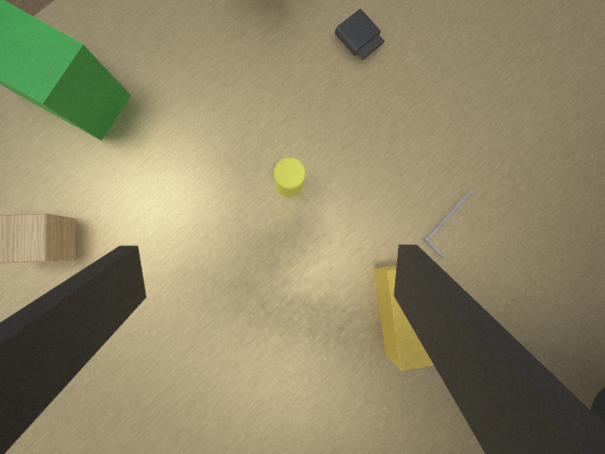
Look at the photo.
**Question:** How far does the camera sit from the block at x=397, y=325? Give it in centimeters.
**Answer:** 29.8 cm or so.

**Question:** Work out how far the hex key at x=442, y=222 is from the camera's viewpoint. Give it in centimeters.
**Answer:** 34.9 cm from the camera.

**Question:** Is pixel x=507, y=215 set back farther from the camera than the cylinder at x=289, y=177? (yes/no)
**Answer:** Yes.

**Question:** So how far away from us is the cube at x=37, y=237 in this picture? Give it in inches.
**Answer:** Its depth is about 11.1 in.

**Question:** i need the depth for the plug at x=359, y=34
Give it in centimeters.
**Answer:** I'd estimate 35.2 cm.

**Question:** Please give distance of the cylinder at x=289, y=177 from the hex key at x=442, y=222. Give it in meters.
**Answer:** It comes to 0.181 m.

